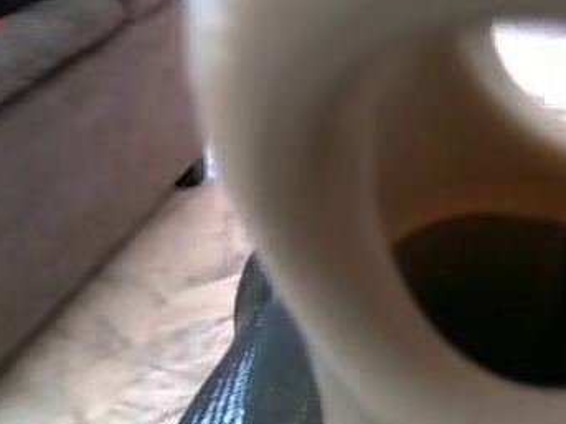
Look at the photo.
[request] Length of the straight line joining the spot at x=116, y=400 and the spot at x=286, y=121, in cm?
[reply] 115 cm
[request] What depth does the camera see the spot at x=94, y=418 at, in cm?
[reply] 109 cm
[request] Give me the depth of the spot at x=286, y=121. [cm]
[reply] 5 cm
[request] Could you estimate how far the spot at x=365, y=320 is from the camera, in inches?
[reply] 2 in
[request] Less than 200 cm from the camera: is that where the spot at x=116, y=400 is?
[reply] yes
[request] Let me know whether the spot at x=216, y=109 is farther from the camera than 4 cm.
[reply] yes
